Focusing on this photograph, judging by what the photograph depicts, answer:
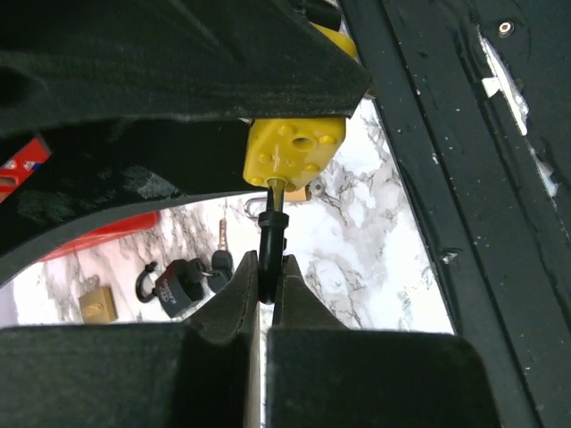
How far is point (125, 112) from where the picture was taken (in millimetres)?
73

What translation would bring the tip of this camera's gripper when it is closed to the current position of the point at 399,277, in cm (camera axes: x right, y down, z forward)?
(10.6, 3.4, 16.2)

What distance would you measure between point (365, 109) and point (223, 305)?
27.9 cm

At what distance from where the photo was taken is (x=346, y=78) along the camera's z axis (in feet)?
0.30

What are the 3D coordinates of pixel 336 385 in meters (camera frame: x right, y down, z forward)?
(0.004, 0.015, 0.030)

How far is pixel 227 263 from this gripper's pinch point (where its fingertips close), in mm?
251

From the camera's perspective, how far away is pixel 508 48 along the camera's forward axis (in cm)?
26.9

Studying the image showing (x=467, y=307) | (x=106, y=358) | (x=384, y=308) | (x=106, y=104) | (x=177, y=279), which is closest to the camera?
(x=106, y=358)

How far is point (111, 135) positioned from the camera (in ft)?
0.40

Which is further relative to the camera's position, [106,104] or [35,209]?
[35,209]

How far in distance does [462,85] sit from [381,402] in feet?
1.04

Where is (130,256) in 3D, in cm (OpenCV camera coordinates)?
(-21.7, 5.3, 48.0)

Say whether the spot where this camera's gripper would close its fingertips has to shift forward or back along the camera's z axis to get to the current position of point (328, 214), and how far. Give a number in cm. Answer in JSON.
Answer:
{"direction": "forward", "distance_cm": 19.3}

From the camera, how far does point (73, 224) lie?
11.0cm

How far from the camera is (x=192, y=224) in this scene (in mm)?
426

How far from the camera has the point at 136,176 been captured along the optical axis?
0.12 m

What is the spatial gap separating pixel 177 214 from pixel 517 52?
0.38m

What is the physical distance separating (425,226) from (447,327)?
87mm

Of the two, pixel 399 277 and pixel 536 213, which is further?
pixel 399 277

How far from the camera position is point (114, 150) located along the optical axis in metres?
0.12

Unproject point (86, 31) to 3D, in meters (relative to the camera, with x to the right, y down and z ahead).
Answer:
(-0.040, -0.037, 0.068)

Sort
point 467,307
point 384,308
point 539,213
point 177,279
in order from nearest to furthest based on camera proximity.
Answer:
point 539,213 < point 467,307 < point 384,308 < point 177,279

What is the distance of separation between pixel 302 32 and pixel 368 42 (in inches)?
10.70

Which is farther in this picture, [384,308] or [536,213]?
[384,308]

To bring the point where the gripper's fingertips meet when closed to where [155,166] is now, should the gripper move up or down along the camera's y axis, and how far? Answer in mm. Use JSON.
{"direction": "up", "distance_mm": 37}

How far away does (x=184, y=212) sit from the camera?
0.43 meters

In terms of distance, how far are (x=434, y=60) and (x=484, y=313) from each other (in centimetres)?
21.6
